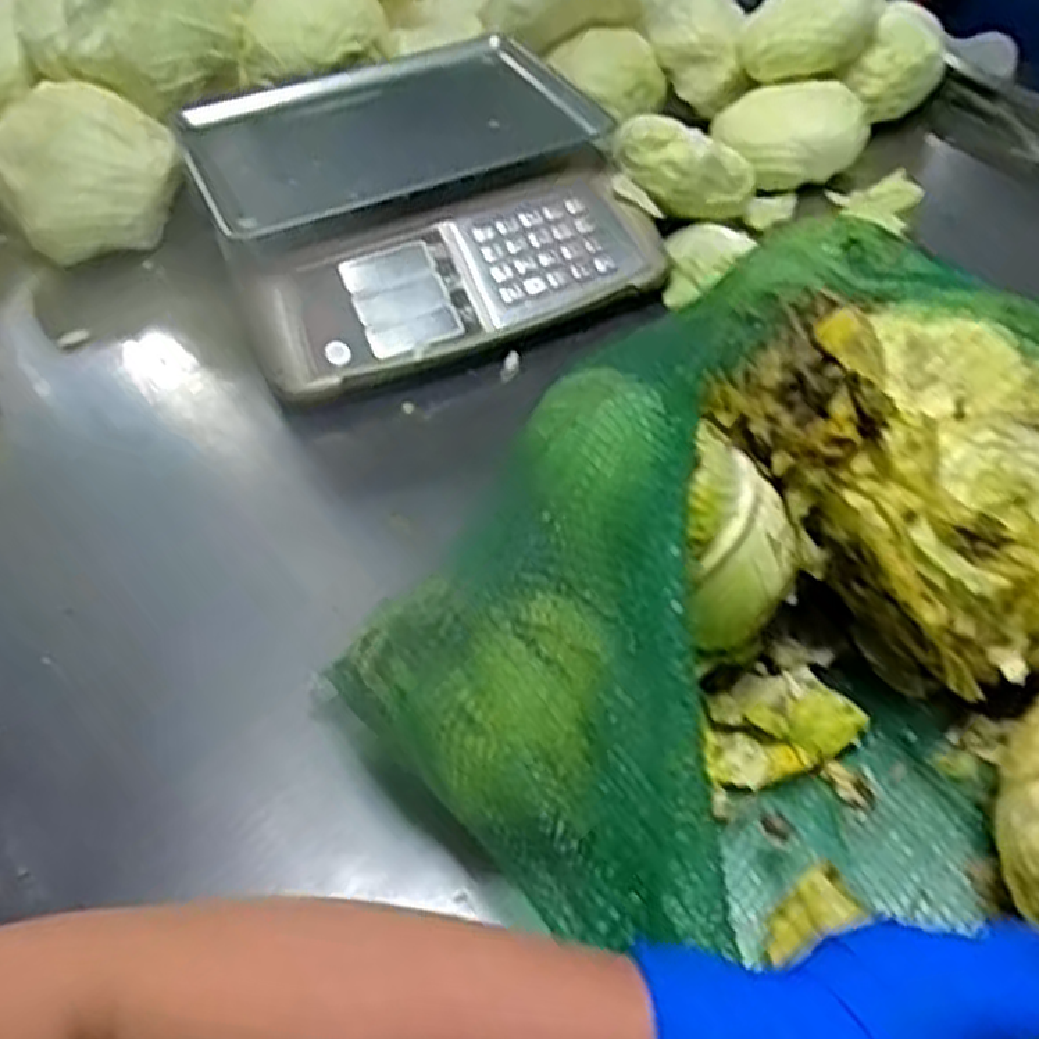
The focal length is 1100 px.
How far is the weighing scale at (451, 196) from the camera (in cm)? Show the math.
Edge pixels: (218, 245), (614, 126)
Actual span ≈ 36.5 cm
Span in pixels = √((614 - 218)² + (245 - 126)²) = 413 px
Depth = focal length · actual span / span in pixels = 1100 · 36.5 / 413 = 97.2 cm
